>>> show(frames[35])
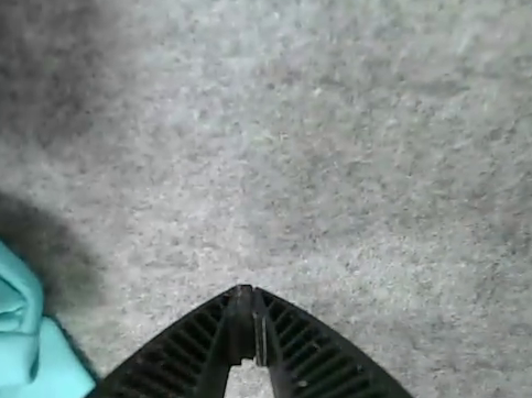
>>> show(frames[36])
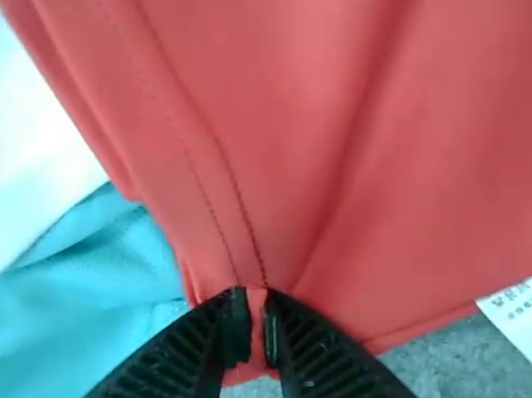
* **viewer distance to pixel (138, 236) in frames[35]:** 139 mm
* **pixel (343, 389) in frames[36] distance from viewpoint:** 90 mm
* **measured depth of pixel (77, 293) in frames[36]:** 131 mm
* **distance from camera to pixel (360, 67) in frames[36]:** 120 mm
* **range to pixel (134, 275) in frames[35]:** 144 mm
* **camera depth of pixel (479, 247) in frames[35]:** 139 mm
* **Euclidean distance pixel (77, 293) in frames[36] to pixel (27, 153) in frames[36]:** 37 mm
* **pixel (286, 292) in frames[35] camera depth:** 145 mm
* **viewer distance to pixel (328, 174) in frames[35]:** 132 mm
